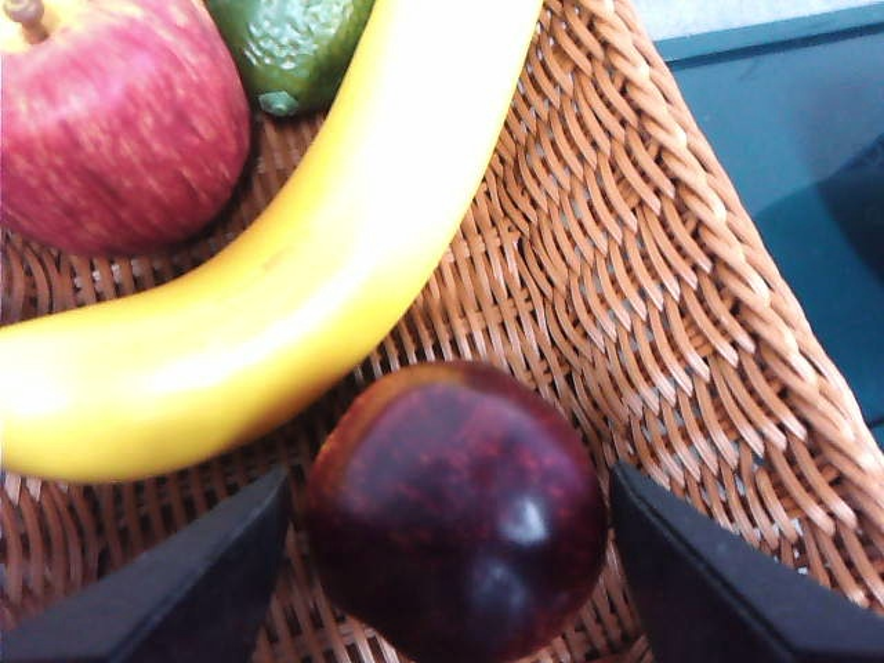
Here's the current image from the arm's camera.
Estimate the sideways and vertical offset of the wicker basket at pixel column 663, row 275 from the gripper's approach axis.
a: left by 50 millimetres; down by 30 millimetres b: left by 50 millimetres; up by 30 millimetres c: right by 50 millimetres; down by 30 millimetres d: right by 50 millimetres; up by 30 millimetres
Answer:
d
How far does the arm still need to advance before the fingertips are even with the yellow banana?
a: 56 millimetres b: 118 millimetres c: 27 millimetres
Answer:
c
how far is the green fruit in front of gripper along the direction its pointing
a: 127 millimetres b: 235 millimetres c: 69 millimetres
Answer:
c
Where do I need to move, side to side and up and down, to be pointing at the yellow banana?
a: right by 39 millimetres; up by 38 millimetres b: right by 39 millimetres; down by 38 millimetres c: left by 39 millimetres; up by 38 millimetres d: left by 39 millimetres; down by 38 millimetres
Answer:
c
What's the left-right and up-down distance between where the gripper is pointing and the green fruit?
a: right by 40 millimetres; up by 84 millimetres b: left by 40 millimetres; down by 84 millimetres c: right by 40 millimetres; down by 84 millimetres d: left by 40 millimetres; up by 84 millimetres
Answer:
d
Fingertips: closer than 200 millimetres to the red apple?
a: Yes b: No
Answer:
a
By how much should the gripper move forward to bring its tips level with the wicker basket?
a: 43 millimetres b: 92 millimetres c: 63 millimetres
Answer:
a
